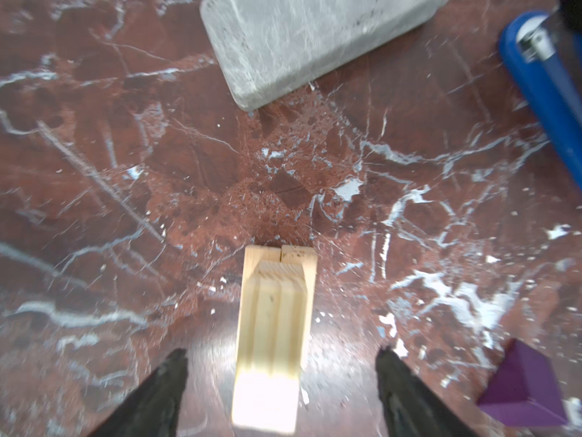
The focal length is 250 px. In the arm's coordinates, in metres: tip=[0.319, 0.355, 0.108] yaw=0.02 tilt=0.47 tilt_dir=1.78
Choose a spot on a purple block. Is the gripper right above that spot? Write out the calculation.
Purple block: pixel (522, 396)
Going straight down, the gripper lands at: (279, 340)
Gap right in the picture ≈ 0.159 m
Gap up in the picture ≈ -0.062 m
Picture right, in the arm's axes = (cos(yaw), sin(yaw)) = (cos(0.02), sin(0.02)) = (1.000, 0.020)
Picture up, in the arm's axes = (-sin(yaw), cos(yaw)) = (-0.020, 1.000)
Move = gap right · picture right + gap up · picture up = 0.159 · (1.000, 0.020) + (-0.062) · (-0.020, 1.000) = (0.160, -0.059) m
New position = tip + move = (0.319, 0.355) + (0.160, -0.059) = (0.479, 0.296) m
Length of the move = √(0.160² + (-0.059)²) = 0.171 m
Lined up (within 0.02 m)? 0.171 ≥ 0.02, so no
